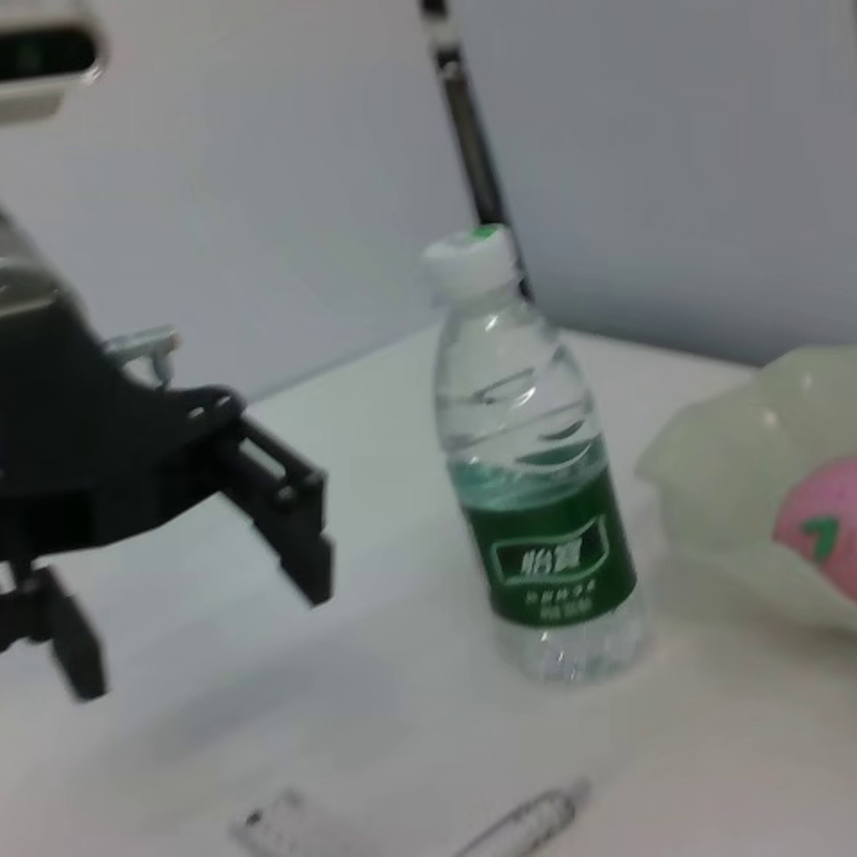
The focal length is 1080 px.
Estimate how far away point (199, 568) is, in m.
0.626
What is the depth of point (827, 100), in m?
0.548
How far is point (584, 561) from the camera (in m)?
0.402
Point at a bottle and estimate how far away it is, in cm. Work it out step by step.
Pixel: (516, 418)
Edges: (468, 234), (585, 681)
Size in pixels = sqrt((585 - 468)**2 + (681 - 234)**2) = 462 px
Actual size ~ 17.9 cm
Distance = focal length * actual size / size in pixels = 1080 * 17.9 / 462 = 41.8 cm
